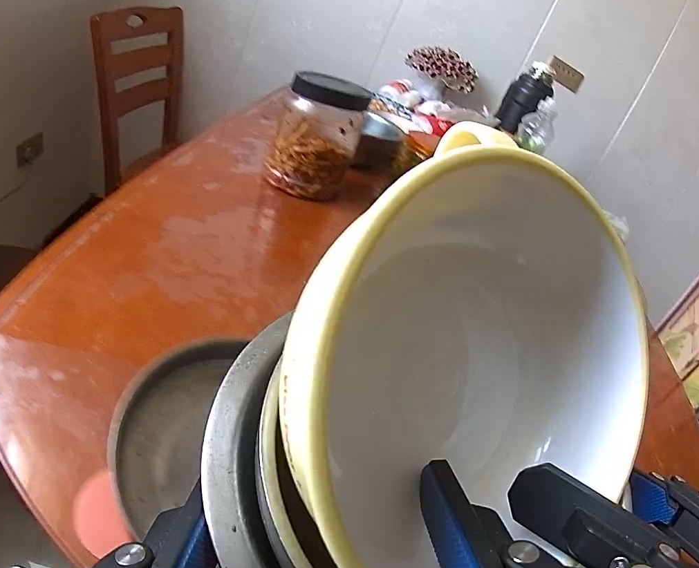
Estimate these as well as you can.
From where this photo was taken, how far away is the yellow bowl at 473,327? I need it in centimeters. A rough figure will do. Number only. 14
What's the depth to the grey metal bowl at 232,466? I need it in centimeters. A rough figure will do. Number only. 9
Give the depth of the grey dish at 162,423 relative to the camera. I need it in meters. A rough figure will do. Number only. 0.18
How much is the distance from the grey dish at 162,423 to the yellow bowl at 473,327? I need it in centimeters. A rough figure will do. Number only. 15
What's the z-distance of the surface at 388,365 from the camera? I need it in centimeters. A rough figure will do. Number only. 12
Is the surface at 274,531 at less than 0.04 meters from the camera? No
